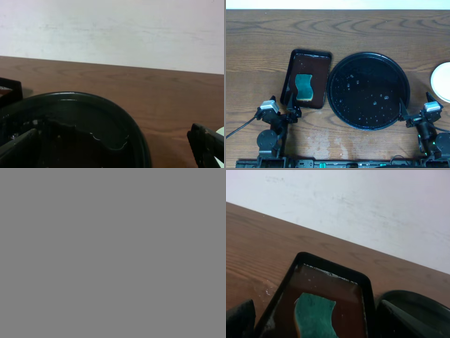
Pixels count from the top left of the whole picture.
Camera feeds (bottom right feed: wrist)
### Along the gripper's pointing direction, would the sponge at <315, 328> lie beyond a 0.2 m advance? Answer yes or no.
no

